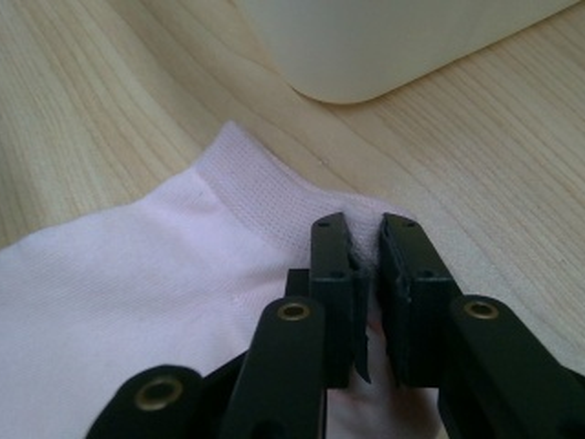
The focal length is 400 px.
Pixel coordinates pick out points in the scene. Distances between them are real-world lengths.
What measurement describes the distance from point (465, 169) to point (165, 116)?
10.2 centimetres

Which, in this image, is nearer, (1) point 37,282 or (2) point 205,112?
(1) point 37,282

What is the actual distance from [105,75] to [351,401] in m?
0.136

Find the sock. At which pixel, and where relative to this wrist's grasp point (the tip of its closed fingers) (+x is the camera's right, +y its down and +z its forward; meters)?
(125, 302), offset (-0.056, 0.012, -0.019)

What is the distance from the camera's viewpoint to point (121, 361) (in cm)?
8.9

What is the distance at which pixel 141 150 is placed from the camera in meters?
0.136

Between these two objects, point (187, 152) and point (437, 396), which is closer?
point (437, 396)

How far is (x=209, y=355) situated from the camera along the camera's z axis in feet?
0.284

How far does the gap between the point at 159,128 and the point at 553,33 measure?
0.478ft

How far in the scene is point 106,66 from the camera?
0.149m

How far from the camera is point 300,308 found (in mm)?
68

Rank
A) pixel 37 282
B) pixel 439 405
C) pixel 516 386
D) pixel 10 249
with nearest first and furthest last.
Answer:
pixel 516 386 → pixel 439 405 → pixel 37 282 → pixel 10 249

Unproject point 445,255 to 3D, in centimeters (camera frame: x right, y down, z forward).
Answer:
(4.5, 1.0, 11.3)

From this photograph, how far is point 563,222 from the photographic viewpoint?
4.45 inches

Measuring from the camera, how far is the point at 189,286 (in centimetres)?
9.2

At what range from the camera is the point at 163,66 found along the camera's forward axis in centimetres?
14.7

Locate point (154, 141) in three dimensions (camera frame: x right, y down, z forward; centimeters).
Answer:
(-4.5, -2.6, 13.6)

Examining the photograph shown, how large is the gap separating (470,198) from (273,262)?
68 millimetres
